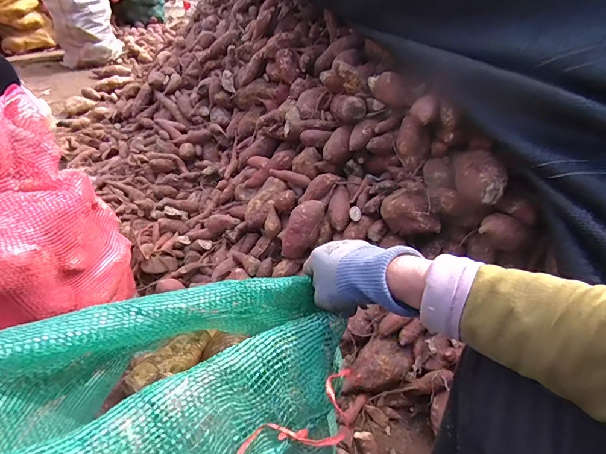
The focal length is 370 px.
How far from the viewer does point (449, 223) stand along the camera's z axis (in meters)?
0.718

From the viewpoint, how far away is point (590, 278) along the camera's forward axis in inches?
20.25

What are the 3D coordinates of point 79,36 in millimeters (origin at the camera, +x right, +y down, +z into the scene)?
(-1174, -1002, 1946)

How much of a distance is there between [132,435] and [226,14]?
157.3cm

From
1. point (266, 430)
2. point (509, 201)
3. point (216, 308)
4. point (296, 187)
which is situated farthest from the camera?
point (296, 187)

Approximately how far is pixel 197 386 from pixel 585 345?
30.7cm

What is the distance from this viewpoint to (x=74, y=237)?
1.884 feet

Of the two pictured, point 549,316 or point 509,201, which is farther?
point 509,201

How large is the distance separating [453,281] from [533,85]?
1.276ft

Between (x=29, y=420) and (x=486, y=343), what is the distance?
15.97 inches

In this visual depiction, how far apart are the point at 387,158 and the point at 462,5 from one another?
0.312 meters

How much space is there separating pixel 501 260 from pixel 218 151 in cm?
88.4

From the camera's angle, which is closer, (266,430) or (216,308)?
(266,430)

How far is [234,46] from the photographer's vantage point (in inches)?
49.31

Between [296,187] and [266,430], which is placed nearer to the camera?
[266,430]

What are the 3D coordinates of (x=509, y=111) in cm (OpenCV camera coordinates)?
(32.9, -18.4, 58.9)

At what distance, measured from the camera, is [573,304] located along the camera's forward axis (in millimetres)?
285

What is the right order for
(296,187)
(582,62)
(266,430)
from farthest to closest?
(296,187), (582,62), (266,430)

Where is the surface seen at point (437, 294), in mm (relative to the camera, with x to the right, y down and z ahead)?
(121, 61, 332)

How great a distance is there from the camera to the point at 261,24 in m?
1.172

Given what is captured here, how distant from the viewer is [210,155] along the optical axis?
121.5 centimetres

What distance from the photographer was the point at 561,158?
534 millimetres

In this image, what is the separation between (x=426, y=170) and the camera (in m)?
0.753
